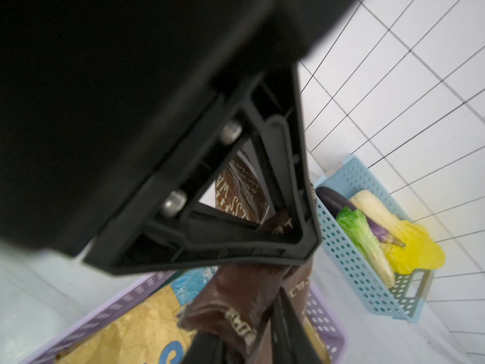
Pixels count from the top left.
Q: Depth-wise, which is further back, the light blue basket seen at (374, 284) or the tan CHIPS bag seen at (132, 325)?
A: Of the light blue basket seen at (374, 284) and the tan CHIPS bag seen at (132, 325), the one sitting further away is the light blue basket.
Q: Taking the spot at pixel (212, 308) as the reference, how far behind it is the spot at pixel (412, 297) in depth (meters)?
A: With the spot at pixel (212, 308) set to zero depth, the spot at pixel (412, 297) sits at 0.321 m.
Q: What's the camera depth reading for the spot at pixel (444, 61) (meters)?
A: The camera depth at the spot at pixel (444, 61) is 0.364 m.
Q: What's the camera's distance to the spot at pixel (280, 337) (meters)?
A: In camera coordinates, the spot at pixel (280, 337) has a depth of 0.067 m.
